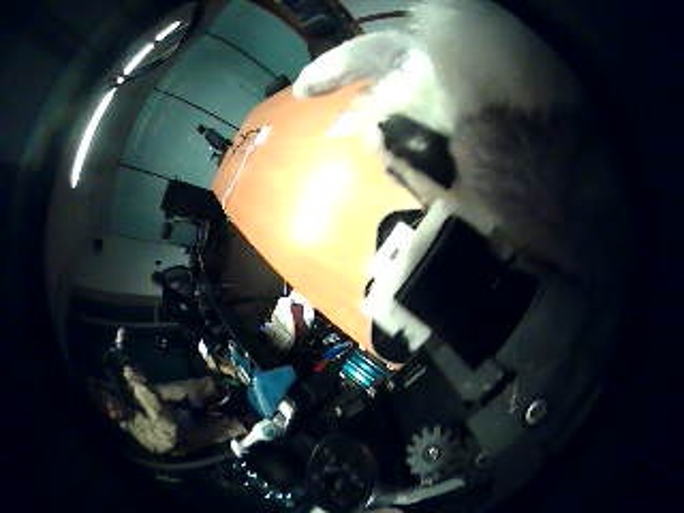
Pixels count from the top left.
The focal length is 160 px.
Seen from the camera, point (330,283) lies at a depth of 51 centimetres.
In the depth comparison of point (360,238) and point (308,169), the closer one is point (360,238).
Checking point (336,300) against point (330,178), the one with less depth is point (336,300).
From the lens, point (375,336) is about 30 centimetres away.
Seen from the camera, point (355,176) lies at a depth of 52 centimetres.
